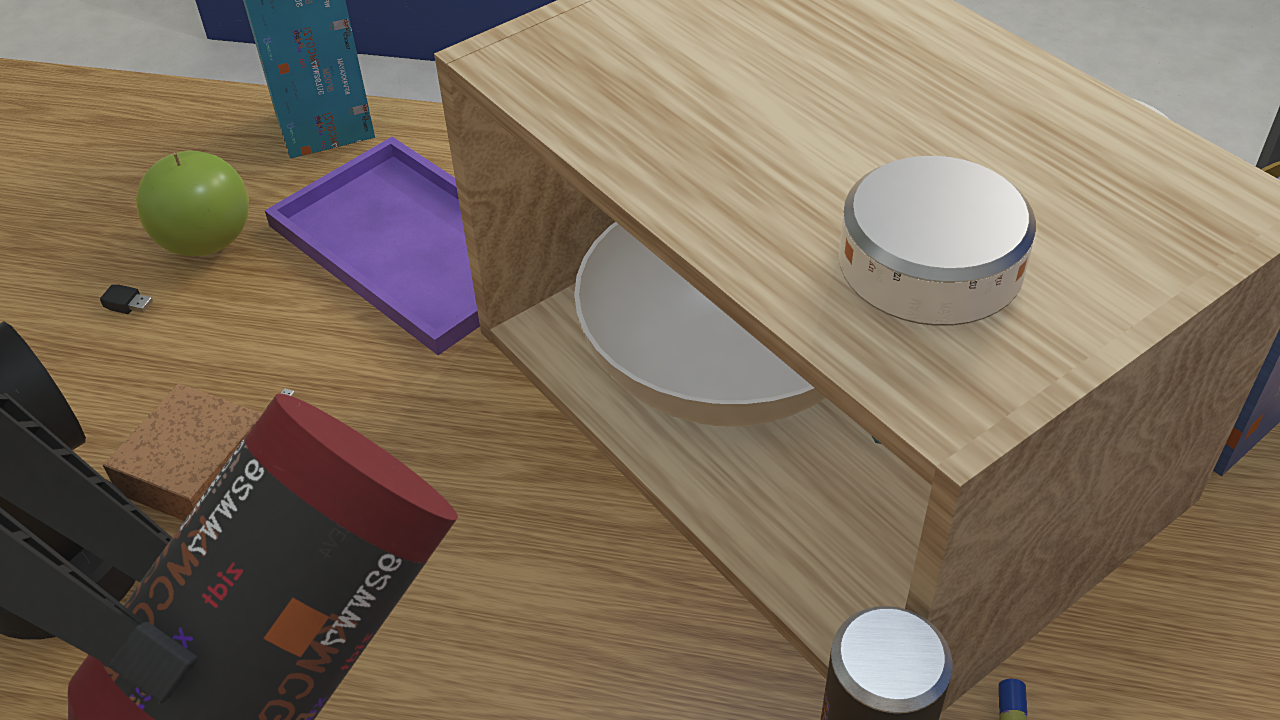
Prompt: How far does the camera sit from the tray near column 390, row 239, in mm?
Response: Approx. 970 millimeters.

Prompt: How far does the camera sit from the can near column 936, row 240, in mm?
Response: Approx. 568 millimeters.

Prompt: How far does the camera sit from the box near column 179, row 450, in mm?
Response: Approx. 799 millimeters.

